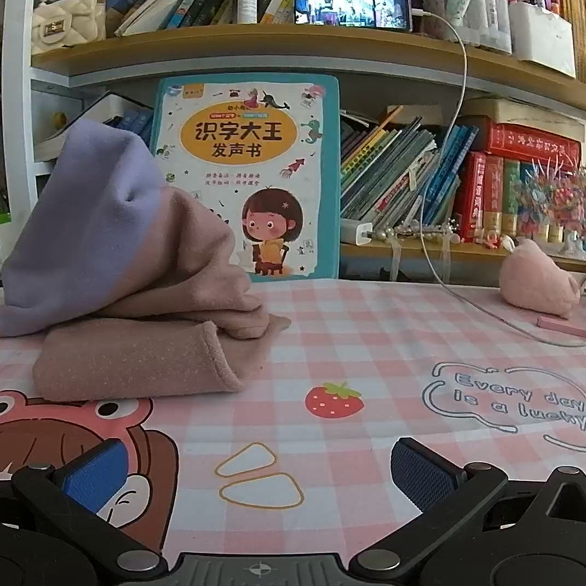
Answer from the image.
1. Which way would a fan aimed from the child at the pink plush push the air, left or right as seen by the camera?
Right
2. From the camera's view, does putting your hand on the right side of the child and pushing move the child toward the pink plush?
No
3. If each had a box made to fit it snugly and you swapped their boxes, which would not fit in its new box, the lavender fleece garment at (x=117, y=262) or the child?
The lavender fleece garment
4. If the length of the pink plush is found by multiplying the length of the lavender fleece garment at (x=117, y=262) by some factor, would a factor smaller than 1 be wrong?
No
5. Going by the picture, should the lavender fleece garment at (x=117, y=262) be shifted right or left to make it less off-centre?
Right
